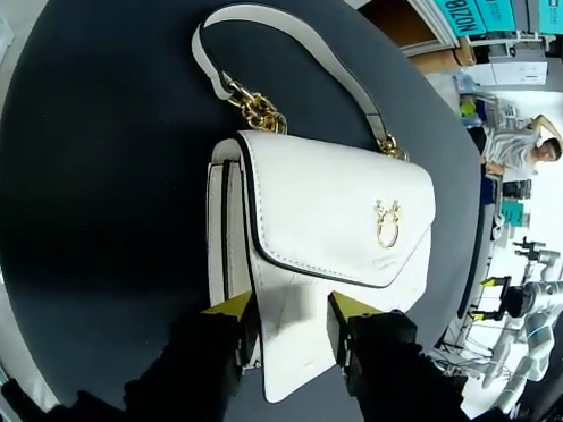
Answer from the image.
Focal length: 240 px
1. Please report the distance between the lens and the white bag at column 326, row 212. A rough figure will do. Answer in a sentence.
The distance from the camera to the white bag at column 326, row 212 comes out to 12cm.
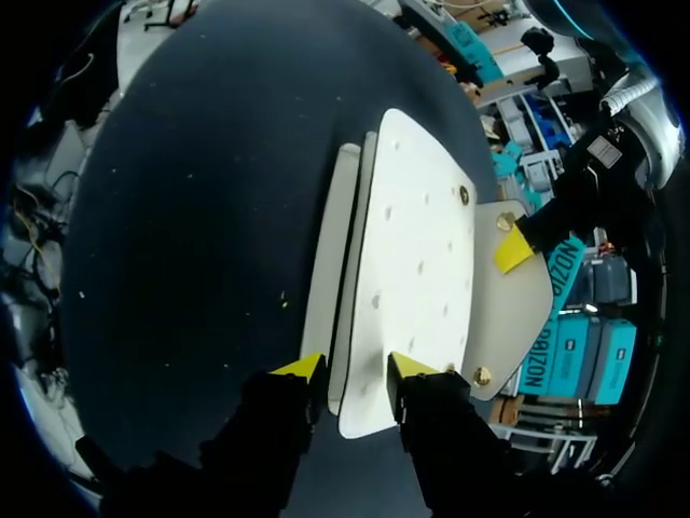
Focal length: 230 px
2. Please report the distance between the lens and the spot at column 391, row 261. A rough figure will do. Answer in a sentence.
The distance from the camera to the spot at column 391, row 261 comes out to 12cm.
